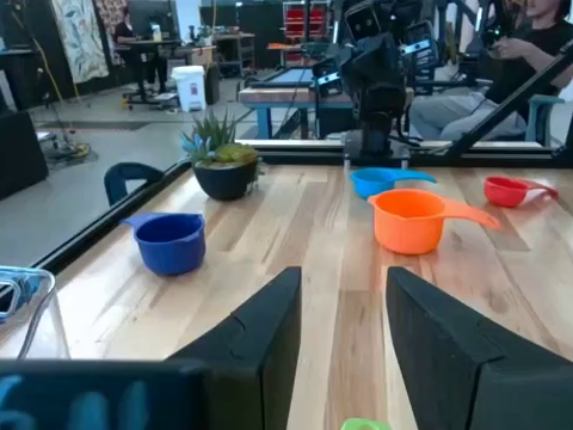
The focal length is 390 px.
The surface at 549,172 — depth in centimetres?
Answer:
about 65.1 cm
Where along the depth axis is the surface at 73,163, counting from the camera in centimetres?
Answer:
about 380.5 cm
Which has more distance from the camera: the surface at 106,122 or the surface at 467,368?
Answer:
the surface at 106,122
